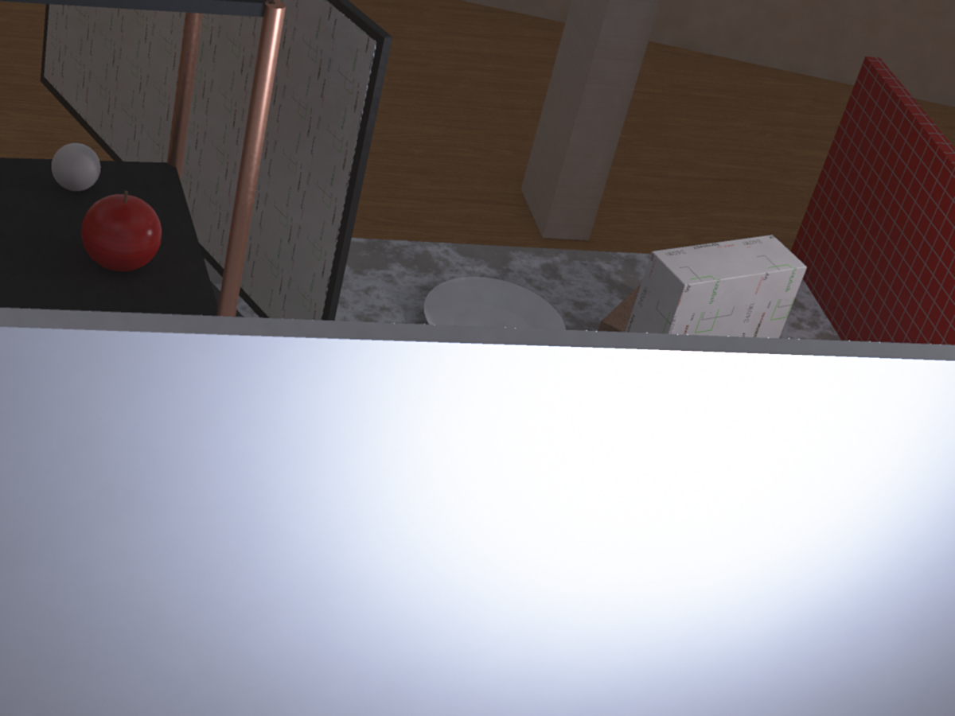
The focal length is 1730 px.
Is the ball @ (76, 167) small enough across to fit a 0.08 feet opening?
no
